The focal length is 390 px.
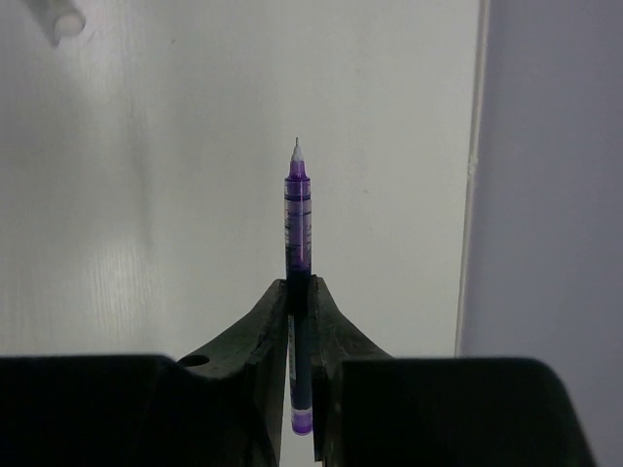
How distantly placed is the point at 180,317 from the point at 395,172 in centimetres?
29.2

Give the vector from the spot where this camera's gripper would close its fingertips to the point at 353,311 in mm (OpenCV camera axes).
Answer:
(53, 71, 311)

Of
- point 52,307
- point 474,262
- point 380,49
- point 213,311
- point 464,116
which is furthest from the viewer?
point 474,262

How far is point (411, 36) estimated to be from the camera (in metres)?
0.452

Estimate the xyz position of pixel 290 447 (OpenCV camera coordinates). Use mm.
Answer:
(-26, 241, 436)

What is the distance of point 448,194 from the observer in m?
0.525

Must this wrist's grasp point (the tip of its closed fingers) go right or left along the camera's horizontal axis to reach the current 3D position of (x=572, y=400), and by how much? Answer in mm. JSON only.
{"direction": "right", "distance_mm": 27}

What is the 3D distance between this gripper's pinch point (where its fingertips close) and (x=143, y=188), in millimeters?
223

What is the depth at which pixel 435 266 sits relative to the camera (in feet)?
1.741

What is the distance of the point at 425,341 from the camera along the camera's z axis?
0.540 m

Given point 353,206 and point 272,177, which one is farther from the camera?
point 353,206

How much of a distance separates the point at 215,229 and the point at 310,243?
0.746 feet

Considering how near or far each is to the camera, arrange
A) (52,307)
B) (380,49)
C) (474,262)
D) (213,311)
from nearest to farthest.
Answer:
(52,307) < (213,311) < (380,49) < (474,262)

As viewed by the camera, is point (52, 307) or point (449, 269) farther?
point (449, 269)

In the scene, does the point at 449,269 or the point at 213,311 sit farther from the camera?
the point at 449,269

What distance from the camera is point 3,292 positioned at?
0.904 ft

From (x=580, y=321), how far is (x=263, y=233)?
39.0 centimetres

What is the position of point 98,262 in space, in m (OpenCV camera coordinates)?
(-0.172, 0.021, 0.306)

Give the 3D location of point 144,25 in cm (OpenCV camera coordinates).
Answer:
(-13.4, -16.6, 30.1)

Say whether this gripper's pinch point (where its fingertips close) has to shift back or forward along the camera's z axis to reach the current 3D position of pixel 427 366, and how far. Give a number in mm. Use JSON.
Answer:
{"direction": "back", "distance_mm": 116}

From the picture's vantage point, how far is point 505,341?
537 millimetres

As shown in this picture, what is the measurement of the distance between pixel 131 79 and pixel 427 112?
0.342 m

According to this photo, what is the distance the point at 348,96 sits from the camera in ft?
1.363

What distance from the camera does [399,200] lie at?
0.476 metres

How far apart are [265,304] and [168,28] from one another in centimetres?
29.3

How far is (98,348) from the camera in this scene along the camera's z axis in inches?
12.38

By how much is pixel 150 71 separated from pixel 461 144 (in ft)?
1.313
